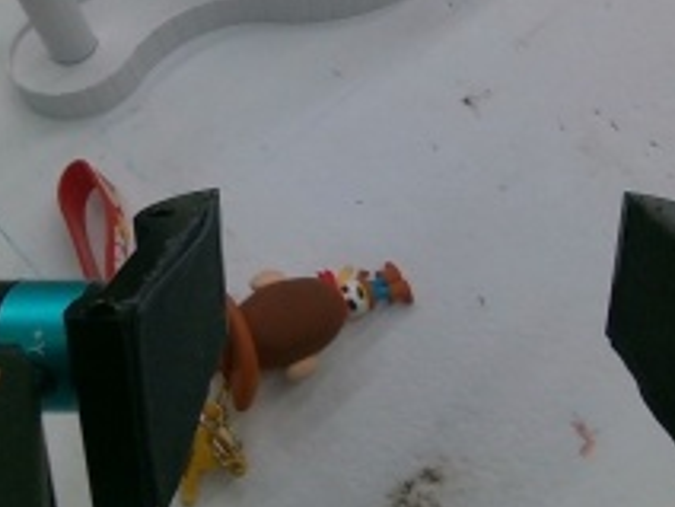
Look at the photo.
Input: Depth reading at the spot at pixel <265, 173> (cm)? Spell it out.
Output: Twenty-seven centimetres
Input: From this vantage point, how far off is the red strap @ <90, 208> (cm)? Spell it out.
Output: Twenty-seven centimetres
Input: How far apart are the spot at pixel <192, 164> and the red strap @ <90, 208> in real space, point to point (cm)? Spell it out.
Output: Four centimetres
